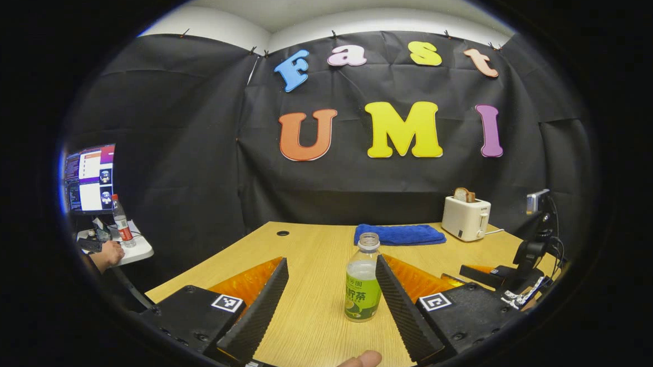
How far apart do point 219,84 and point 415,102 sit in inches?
40.83

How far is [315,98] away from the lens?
30.83 inches

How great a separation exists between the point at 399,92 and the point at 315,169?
0.562 meters

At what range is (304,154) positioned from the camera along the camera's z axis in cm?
79.4

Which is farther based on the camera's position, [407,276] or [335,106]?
[335,106]

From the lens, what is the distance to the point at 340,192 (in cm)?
74.3

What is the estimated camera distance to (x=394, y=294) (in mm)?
84

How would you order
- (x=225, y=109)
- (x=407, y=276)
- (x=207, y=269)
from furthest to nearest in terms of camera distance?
(x=225, y=109), (x=207, y=269), (x=407, y=276)

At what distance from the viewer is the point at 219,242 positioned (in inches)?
28.53

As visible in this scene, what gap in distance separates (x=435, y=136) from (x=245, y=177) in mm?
926

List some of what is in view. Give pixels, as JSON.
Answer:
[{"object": "monitor", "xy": [89, 178]}, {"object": "red-labelled bottle", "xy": [121, 227]}, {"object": "wooden table", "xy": [309, 327]}]

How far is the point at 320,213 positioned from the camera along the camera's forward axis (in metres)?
0.785

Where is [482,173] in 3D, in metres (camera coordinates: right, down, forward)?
(0.707, -0.058, 0.574)

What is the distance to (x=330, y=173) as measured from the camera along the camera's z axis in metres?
0.756

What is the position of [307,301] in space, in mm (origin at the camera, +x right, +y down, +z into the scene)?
(-38, 256, 268)

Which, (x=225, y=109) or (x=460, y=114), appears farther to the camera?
(x=225, y=109)

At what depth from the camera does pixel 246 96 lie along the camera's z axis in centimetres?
87.2

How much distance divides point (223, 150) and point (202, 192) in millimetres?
264
